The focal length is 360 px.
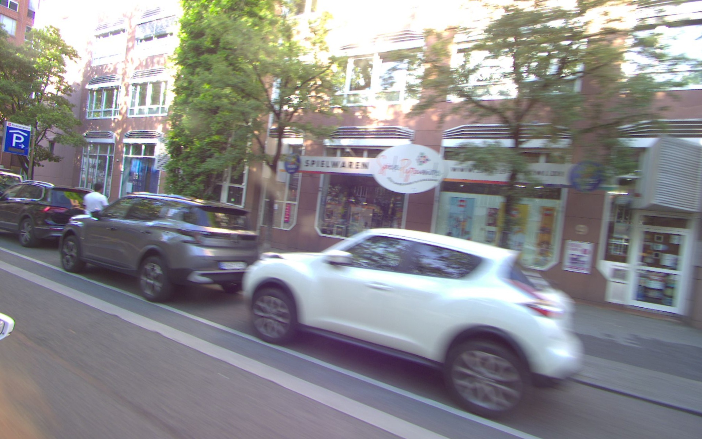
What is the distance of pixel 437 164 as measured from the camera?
1125 centimetres

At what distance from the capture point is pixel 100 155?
23.7m

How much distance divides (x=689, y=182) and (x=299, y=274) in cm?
1023

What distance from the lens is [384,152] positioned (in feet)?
39.7

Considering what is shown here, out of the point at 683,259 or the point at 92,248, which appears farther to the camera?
the point at 683,259

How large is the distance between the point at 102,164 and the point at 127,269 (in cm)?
2564

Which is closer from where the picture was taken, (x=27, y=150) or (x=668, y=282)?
(x=668, y=282)

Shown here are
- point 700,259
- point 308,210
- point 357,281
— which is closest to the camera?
point 357,281

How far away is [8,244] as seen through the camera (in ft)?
30.7

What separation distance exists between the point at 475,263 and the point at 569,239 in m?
8.89

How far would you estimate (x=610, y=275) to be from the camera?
406 inches

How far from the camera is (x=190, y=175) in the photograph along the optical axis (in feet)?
53.8

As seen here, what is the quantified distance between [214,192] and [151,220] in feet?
32.8

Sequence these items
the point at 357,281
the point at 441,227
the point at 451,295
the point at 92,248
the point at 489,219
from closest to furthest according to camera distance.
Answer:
the point at 451,295 < the point at 357,281 < the point at 92,248 < the point at 489,219 < the point at 441,227

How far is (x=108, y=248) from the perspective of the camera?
6.28 metres

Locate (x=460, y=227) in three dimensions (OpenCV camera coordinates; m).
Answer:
(3.75, -0.06, 12.55)

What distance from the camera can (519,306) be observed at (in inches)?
129

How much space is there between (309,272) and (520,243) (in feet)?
30.6

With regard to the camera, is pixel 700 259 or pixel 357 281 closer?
pixel 357 281

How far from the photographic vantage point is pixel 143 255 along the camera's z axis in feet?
18.9

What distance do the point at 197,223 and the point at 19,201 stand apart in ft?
25.4

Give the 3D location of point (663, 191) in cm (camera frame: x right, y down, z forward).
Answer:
(752, -87, 872)

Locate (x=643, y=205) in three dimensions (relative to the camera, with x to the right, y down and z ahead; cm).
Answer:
(782, -62, 970)
